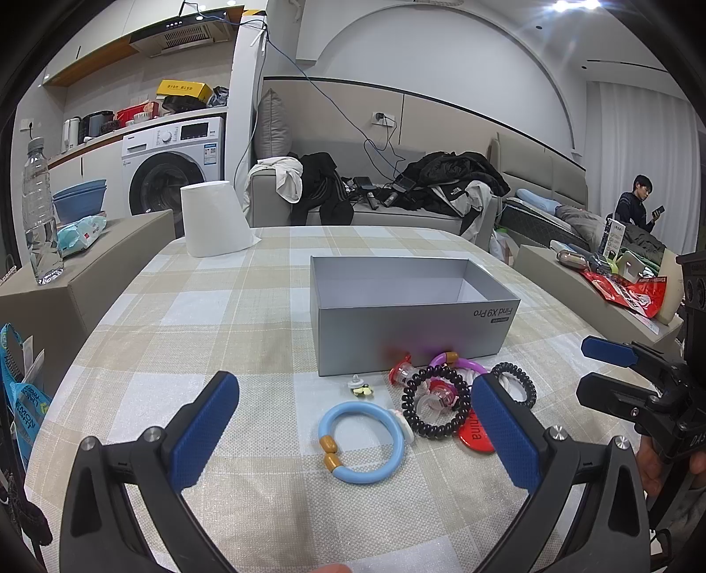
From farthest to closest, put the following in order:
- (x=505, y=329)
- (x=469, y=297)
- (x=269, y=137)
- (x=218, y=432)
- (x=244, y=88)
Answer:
(x=269, y=137), (x=244, y=88), (x=469, y=297), (x=505, y=329), (x=218, y=432)

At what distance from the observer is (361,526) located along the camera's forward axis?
0.107 metres

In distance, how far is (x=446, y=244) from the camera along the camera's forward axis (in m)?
0.560

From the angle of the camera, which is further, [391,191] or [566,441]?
[391,191]

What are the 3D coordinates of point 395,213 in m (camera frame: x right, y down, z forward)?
(0.206, -0.423, 1.267)

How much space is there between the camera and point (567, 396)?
0.627 ft

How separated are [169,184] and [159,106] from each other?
587 mm

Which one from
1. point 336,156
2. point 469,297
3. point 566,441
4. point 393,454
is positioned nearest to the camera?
point 566,441

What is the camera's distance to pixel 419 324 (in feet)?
0.660

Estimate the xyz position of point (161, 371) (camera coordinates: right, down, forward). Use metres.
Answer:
(-0.163, 0.061, 0.184)

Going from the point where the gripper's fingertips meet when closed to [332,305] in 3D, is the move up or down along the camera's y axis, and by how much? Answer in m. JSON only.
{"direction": "up", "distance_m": 0.030}

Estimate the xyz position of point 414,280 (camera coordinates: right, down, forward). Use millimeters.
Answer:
(68, -22, 295)

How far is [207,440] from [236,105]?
4.792 feet

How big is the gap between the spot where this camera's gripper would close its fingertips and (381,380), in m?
0.088

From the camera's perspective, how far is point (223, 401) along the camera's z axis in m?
0.091

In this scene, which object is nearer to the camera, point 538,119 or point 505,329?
point 505,329

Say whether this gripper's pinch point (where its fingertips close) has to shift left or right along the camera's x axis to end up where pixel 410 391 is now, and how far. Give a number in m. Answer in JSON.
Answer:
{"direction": "right", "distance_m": 0.041}

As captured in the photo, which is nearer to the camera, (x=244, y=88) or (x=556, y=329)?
(x=556, y=329)

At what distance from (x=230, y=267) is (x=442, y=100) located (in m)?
2.165

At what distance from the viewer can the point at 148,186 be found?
3.337 ft

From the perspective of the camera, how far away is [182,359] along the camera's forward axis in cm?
20.1

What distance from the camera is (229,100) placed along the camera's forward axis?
96.3 cm

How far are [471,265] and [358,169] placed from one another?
1.613 meters

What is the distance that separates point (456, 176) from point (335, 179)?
69.1 centimetres

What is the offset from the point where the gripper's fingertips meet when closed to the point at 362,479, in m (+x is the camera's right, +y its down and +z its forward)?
(0.005, 0.067, 0.000)

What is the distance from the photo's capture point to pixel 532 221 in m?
1.654

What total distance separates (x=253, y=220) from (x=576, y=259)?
46.12 inches
